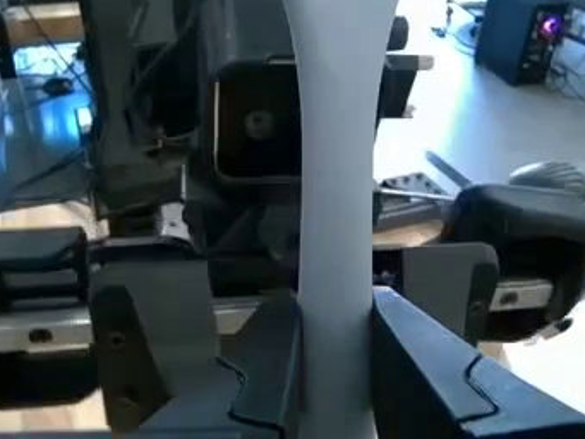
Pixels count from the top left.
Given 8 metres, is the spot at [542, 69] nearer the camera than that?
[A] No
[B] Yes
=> [B]
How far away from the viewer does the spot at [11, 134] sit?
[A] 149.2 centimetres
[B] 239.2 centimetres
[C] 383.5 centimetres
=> [B]
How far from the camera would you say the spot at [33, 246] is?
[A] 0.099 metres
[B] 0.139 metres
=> [B]
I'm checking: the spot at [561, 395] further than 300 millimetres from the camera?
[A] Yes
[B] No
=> [A]
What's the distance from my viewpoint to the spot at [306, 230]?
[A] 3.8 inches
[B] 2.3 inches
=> [A]
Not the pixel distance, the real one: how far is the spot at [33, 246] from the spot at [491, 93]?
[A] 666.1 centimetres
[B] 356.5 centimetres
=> [B]
